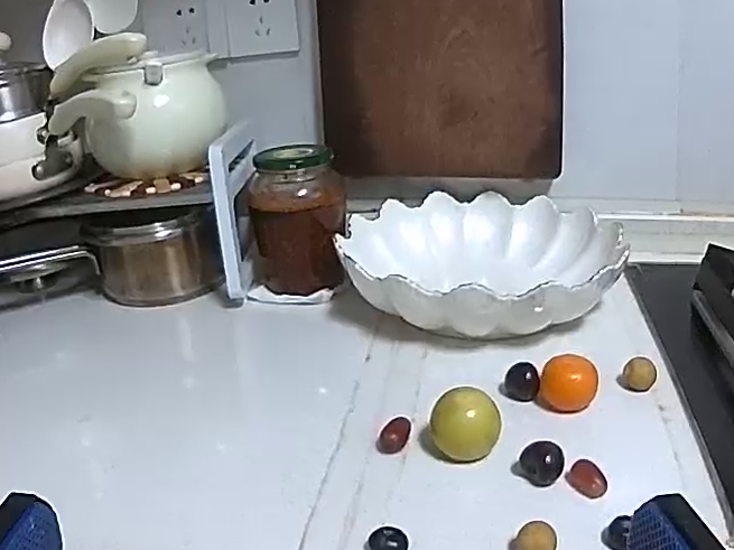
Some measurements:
1. With 12 o'clock as straight ahead, which is closer to the direction of the dark blueberry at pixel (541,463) for a viewer in front of the camera looking back at it: 9 o'clock or 3 o'clock?
1. 9 o'clock 2. 3 o'clock
1.
2. If the gripper ignored the item closer to the image's bottom edge, which of the dark blueberry or the jar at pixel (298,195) would it pick?
1. the dark blueberry 2. the jar
2.
3. In a per-half count of items, which half's total, right or left, does the dark blueberry add to?
1. right 2. left
1.
4. Sweeping your gaze down the frame from its upper edge, which would you notice first, the dark blueberry or the jar?
1. the dark blueberry 2. the jar
2.
